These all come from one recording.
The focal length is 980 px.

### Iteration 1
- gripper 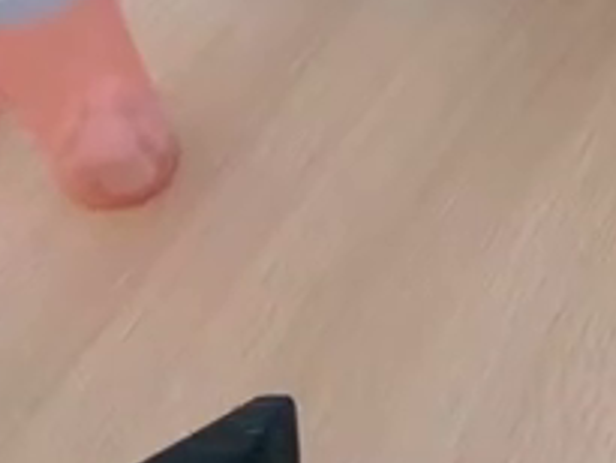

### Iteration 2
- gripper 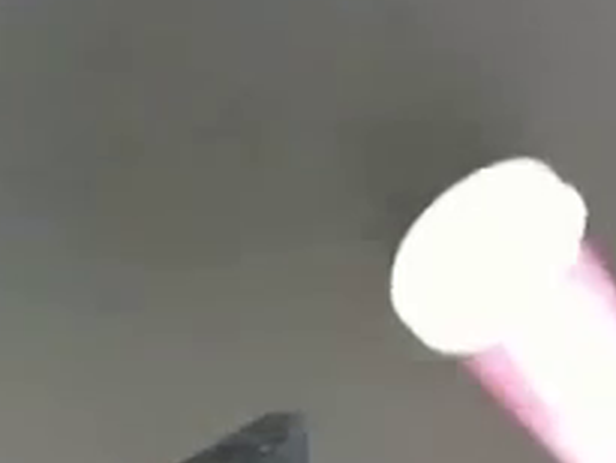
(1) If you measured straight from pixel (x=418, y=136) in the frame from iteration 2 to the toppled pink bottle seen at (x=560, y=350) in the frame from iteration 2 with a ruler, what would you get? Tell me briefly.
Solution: Close to 3.8 cm.
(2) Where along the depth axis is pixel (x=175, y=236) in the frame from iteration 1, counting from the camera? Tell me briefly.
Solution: 18.9 cm, roughly.
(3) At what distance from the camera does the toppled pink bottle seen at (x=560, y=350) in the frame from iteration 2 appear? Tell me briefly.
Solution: Around 14.0 cm.
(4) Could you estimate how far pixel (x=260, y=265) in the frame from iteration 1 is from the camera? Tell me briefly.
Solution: Depth: 18.3 cm.
